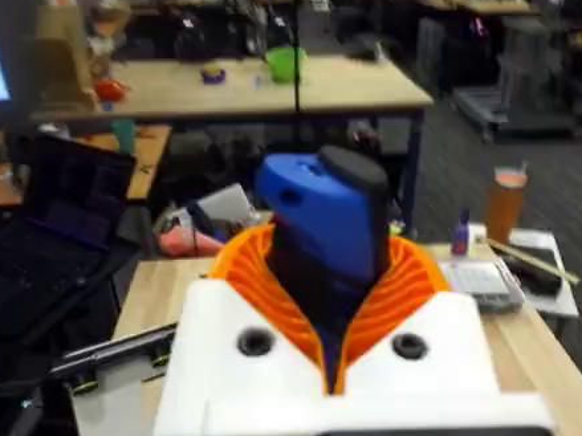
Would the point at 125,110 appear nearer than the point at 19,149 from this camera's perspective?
No

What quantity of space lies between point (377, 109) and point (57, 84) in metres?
1.513

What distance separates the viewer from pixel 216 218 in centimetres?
128.9

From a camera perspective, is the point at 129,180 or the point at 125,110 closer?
the point at 129,180

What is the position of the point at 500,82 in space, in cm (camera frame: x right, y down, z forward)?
(177.3, -114.7, 401.1)

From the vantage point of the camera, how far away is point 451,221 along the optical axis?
2.792 m

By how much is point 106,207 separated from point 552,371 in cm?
92.2

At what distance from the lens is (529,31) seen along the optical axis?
3597 mm

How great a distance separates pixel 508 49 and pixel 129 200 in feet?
11.475

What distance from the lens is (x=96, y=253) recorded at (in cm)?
108.2

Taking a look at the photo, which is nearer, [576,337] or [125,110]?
[576,337]

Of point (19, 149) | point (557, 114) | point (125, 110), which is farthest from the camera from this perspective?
point (557, 114)

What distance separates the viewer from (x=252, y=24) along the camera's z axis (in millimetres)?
5667

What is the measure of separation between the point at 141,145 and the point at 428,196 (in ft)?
6.144

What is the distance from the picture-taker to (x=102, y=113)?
2.247m

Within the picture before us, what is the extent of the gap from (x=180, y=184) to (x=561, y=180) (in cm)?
250.2

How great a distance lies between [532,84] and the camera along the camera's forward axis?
3816 mm

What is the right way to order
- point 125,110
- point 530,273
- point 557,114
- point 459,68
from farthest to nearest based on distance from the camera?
point 459,68
point 557,114
point 125,110
point 530,273

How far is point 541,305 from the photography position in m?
1.269

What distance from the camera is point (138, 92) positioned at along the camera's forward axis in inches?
99.02

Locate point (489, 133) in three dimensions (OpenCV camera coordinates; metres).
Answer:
(1.596, -0.682, 3.811)

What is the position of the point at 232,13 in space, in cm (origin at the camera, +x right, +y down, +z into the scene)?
(-61.6, -217.5, 518.3)

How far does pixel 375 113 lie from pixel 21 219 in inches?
64.69
